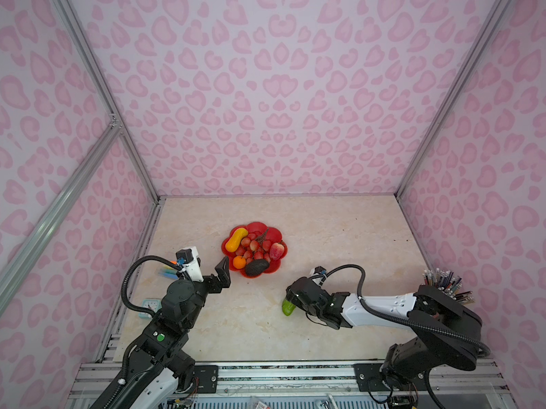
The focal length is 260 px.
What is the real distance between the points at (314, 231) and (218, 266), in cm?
55.6
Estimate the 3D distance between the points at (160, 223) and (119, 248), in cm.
20.3
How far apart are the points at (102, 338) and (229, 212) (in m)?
0.67
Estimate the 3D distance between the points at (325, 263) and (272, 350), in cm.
38.0
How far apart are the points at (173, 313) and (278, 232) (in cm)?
59.5
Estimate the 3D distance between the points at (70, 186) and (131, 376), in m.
0.54
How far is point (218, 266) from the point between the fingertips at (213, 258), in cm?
9.2
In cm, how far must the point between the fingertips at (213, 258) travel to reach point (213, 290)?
10.7
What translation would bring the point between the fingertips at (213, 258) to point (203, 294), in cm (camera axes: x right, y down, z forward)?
-0.2, 7.4, -10.9
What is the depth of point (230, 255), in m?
0.99
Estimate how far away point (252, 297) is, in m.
0.91
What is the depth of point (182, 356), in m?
0.67
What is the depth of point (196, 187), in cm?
123.4
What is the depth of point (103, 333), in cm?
88.2
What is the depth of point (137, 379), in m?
0.48
